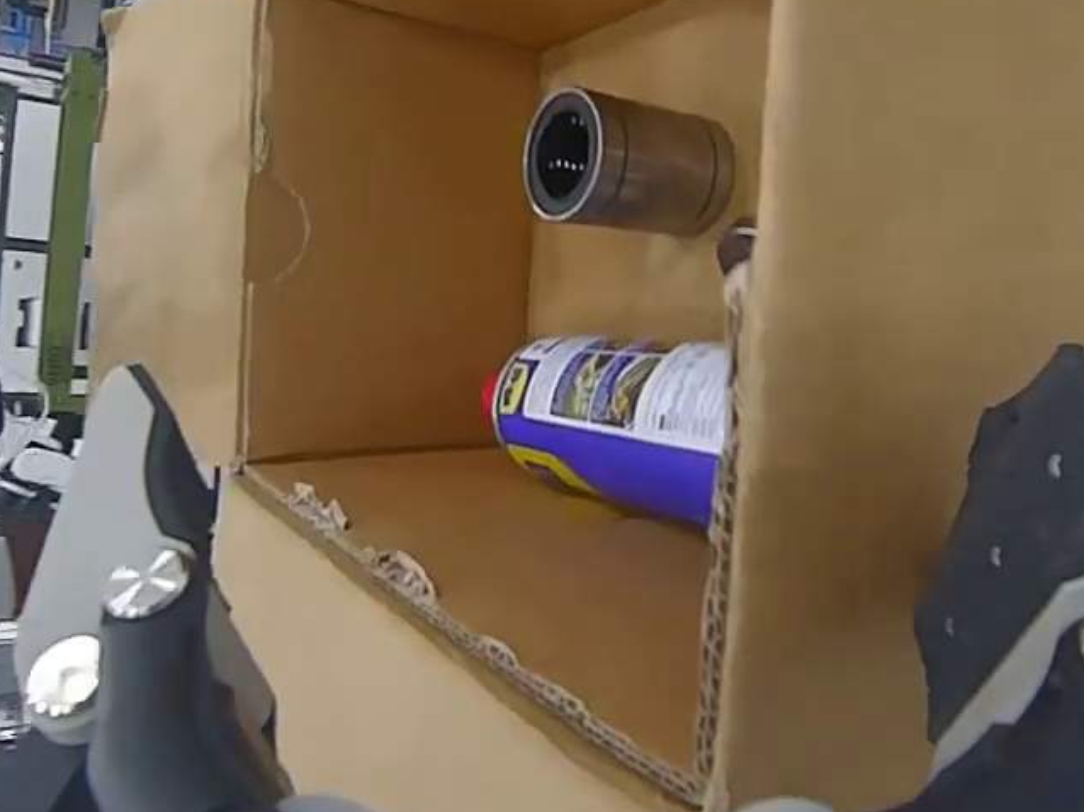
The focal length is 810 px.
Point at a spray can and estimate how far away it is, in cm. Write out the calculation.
Pixel: (626, 425)
Edge pixels: (602, 498), (610, 339)
Size in the image = √((610 − 602)² + (498 − 339)²) = 159 px
Actual size ≈ 6.1 cm
Depth = focal length × actual size / size in the image = 810 × 6.1 / 159 = 31.1 cm
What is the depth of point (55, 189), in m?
1.672
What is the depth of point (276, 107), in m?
0.367
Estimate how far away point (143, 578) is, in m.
0.085
